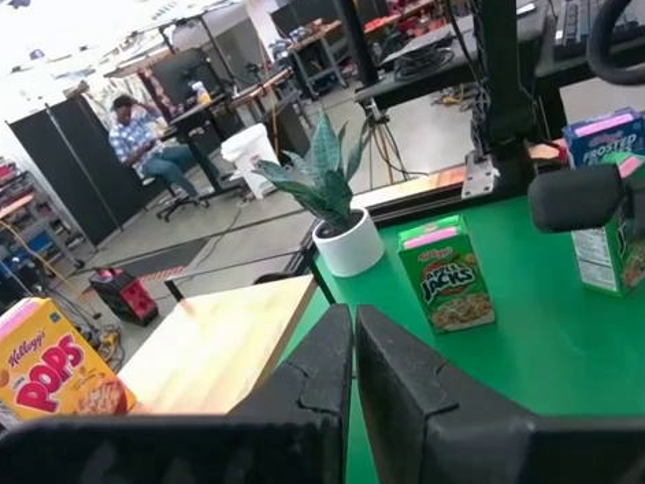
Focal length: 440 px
I want to know how far the surface at (627, 140) is from the camera.
[A] 283.6 cm
[B] 49.8 cm
[C] 158.9 cm
[D] 89.0 cm
B
I want to know how far the surface at (438, 413) is from the camera.
[A] 5.8 cm
[B] 60.6 cm
[C] 12.7 cm
[D] 27.8 cm
A
I want to know how far the surface at (86, 115) is from the camera.
[A] 328.8 cm
[B] 548.9 cm
B
I want to know how far the surface at (82, 67) is from the camera.
[A] 1482.5 cm
[B] 899.5 cm
[C] 331.2 cm
[D] 545.8 cm
D
I want to know how far the surface at (286, 303) is from the camera.
[A] 42.3 cm
[B] 89.1 cm
A
I want to know how far the surface at (340, 354) is from the camera.
[A] 7.7 cm
[B] 3.6 cm
A
Depth reading at the surface at (340, 74)?
[A] 380.8 cm
[B] 573.5 cm
B
Between the surface at (286, 303) and the surface at (82, 67), what's the distance?
[A] 2031.2 cm
[B] 1127.4 cm
[C] 625.7 cm
C
